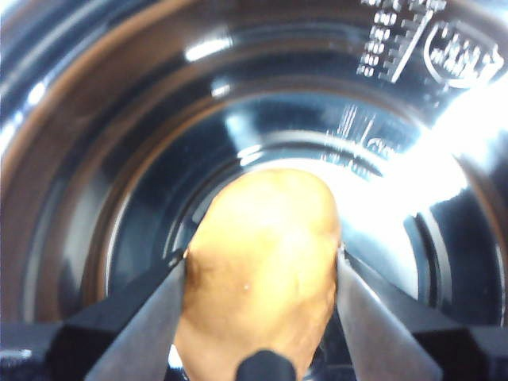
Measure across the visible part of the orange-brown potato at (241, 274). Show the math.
Actual span: about 5.5 cm
Endpoints: (187, 267), (335, 288)
Span in the image = sqrt((335 - 187)^2 + (288 - 267)^2) = 149 px
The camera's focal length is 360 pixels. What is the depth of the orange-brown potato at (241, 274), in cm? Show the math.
Distance = focal length * actual span / span in the image = 360 * 5.5 / 149 = 13.3 cm
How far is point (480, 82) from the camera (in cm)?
13.1
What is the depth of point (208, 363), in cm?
12.6
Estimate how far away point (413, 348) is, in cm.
8.3
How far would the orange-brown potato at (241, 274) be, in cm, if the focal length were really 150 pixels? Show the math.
Distance = focal length * actual span / span in the image = 150 * 5.5 / 149 = 5.5 cm
